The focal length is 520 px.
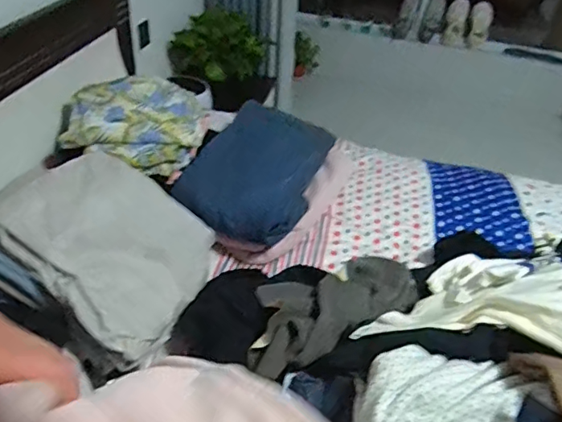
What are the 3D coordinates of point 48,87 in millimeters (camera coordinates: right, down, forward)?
(-590, -313, 1328)

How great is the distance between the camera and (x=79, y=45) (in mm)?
1422

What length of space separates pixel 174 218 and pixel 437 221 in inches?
28.82

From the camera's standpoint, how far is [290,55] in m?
2.46

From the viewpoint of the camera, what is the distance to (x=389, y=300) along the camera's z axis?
107.5 centimetres

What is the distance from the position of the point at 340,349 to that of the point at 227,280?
0.27 meters

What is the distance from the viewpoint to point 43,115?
1.32m

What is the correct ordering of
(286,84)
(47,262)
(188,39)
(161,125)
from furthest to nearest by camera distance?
(286,84), (188,39), (161,125), (47,262)

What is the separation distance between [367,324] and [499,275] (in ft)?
0.90

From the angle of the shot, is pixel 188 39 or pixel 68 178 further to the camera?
pixel 188 39

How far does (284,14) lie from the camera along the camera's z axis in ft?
7.66

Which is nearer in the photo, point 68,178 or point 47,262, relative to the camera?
point 47,262

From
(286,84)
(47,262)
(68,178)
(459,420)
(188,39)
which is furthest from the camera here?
(286,84)

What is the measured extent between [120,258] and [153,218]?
0.332ft

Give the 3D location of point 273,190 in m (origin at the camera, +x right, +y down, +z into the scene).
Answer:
(-0.017, -0.049, 1.233)

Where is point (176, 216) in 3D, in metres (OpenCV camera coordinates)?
(-0.210, 0.011, 1.045)

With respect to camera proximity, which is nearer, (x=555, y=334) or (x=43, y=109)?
(x=555, y=334)

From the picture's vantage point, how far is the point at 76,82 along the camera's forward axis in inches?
57.12

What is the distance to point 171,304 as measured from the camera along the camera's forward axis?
1.01m

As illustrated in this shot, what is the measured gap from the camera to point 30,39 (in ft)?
3.92

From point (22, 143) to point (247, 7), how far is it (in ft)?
4.67

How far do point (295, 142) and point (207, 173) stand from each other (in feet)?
0.83

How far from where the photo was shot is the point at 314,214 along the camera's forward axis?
1.37 metres
